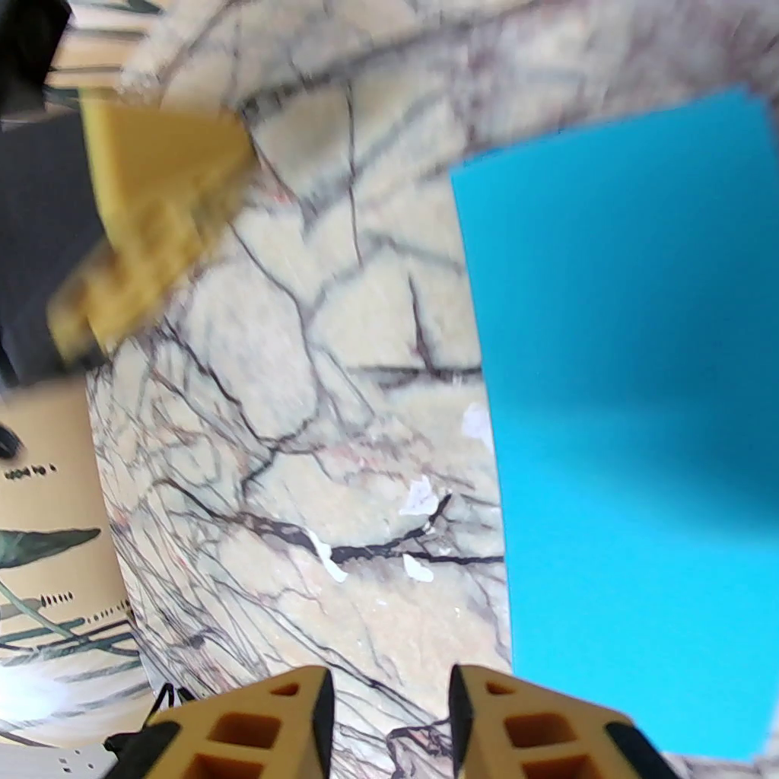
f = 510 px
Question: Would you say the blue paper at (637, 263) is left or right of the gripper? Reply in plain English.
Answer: Easy: right.

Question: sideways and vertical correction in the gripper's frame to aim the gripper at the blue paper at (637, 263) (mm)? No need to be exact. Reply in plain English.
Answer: It's 60 millimetres to the right and 60 millimetres up in the gripper's frame.

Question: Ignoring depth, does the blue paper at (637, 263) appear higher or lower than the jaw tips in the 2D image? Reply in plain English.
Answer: The blue paper at (637, 263) is higher in the 2D image.

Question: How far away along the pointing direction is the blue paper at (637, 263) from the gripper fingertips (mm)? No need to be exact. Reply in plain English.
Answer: Around 64 millimetres to go.

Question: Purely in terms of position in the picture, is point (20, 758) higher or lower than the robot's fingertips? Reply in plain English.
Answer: In the picture, point (20, 758) appears lower than the robot's fingertips.

